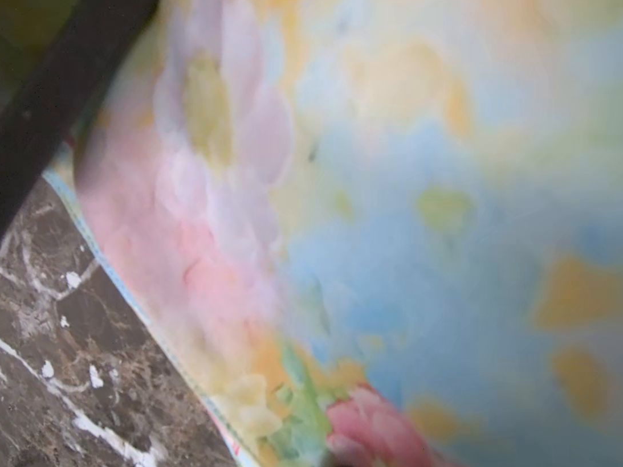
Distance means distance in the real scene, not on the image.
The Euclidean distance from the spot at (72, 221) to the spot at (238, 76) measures 4.2 inches.
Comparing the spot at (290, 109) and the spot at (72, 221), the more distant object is the spot at (72, 221).
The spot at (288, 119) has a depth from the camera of 2.7 inches.
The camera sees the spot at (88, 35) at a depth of 3.2 inches.
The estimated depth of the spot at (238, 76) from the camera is 2.9 inches.
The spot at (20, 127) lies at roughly 3.1 inches from the camera.
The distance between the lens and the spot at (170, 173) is 3.5 inches.
